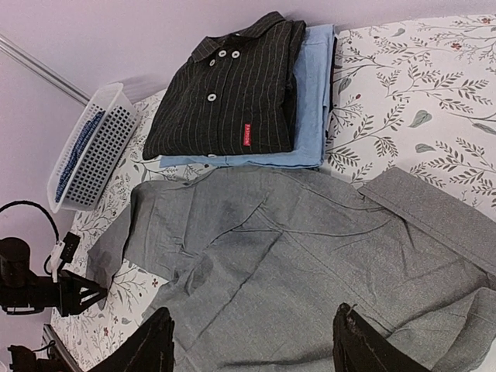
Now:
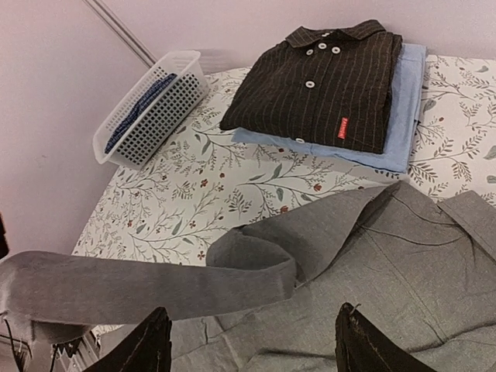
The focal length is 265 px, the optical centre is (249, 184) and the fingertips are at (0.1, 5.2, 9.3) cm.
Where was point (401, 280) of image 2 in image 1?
[334, 277]
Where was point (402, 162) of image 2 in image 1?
[315, 154]
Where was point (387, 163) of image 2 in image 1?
[300, 158]
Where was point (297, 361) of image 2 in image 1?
[252, 370]
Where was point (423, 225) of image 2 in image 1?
[347, 215]
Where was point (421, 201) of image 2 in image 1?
[341, 190]
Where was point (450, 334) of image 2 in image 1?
[397, 323]
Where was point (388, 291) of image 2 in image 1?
[325, 290]
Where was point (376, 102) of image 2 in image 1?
[274, 100]
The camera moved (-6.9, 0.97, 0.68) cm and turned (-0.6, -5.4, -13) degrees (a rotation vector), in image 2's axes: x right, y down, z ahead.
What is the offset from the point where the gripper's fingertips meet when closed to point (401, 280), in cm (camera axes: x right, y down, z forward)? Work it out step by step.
Match in image 1: (334, 277)
Lens distortion: too large to triangulate
Depth ≈ 22.6 cm
Right of the camera ≈ 15.5 cm
Down from the camera ≈ 9.8 cm
From the fingertips = (right, down, depth) - fingertips = (15.5, 9.8, 22.6) - (0.1, 5.2, 9.3) = (15.4, 4.6, 13.3) cm
Would closing now pinch that exact spot? no
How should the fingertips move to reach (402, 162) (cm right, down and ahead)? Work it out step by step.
Match in image 1: (315, 154)
Lens distortion: too large to triangulate
Depth ≈ 26.0 cm
Right of the camera ≈ 17.1 cm
Down from the camera ≈ -2.5 cm
From the fingertips = (right, down, depth) - fingertips = (17.1, -2.5, 26.0) - (0.1, 5.2, 9.3) = (17.0, -7.7, 16.7) cm
Would closing now pinch that exact spot? no
